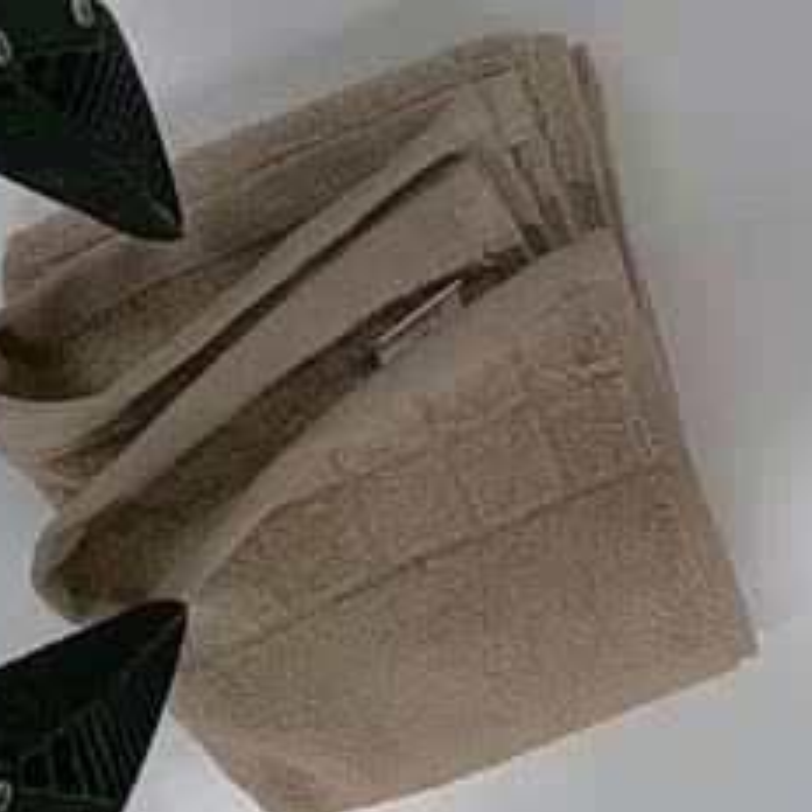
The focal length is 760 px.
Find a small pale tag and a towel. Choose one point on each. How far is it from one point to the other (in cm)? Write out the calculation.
Small pale tag: pixel (435, 313), depth: about 21.9 cm
Towel: pixel (327, 404), depth: about 21.9 cm
Offset across the image: about 4.1 cm
Depth offset = 21.9 - 21.9 = 0.0 cm
Total distance = sqrt(offset across the image^2 + depth offset^2) = sqrt(4.1^2 + 0.0^2) = 4.1 cm
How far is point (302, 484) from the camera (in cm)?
22.3
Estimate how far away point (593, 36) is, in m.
0.22
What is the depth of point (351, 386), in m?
0.22
